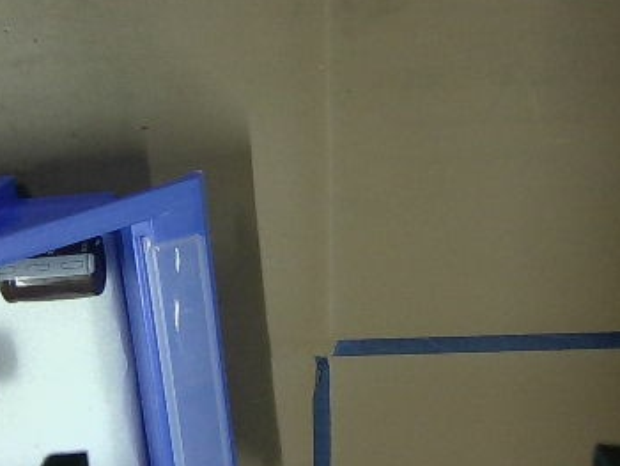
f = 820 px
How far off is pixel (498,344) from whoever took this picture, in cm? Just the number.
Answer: 47.4
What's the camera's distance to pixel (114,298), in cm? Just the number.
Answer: 42.7
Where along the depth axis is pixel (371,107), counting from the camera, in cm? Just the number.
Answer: 42.9
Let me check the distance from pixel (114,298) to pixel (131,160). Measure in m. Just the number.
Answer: 0.073
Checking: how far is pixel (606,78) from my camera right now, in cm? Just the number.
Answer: 43.0
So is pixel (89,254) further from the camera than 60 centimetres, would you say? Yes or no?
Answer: No.
